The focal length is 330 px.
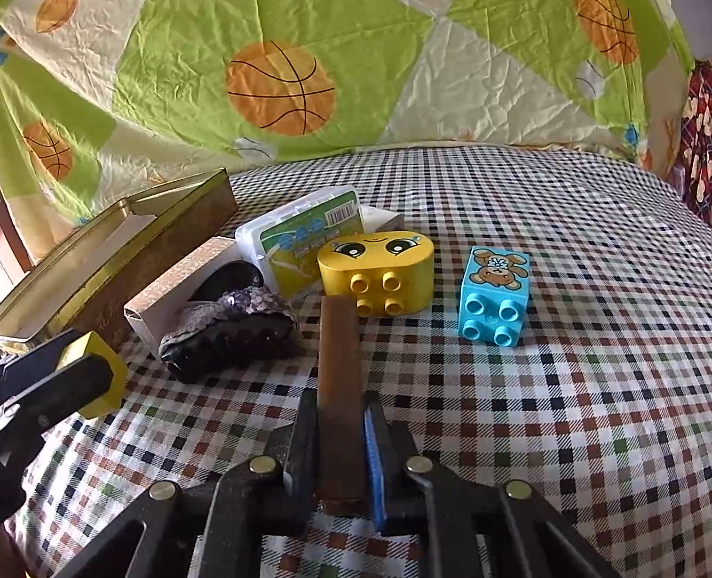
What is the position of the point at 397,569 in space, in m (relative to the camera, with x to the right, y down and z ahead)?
(0.015, 0.088, 0.075)

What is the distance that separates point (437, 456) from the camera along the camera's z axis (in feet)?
0.354

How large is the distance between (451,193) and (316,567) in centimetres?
30.9

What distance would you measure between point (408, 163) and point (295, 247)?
0.925 ft

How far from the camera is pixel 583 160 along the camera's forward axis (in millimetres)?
365

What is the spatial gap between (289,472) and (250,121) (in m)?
0.484

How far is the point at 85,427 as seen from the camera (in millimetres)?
125

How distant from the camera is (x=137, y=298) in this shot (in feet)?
0.488

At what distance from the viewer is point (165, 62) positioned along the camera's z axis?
0.353m

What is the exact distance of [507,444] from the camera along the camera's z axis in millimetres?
106

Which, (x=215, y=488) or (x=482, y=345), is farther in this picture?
(x=482, y=345)

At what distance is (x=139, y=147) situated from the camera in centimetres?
45.5

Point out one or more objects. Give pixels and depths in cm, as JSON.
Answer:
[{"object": "yellow face brick", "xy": [376, 278], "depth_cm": 16.2}, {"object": "dark sequined hair clip", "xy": [231, 336], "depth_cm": 14.4}, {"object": "brown bar", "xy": [339, 371], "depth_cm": 11.9}]

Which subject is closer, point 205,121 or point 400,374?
point 400,374

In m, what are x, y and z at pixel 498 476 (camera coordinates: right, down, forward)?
(0.053, 0.066, 0.096)

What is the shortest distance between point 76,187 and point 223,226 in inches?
18.36

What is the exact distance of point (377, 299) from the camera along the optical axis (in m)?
0.169

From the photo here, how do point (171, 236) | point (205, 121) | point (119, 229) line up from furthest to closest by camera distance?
point (205, 121) → point (119, 229) → point (171, 236)
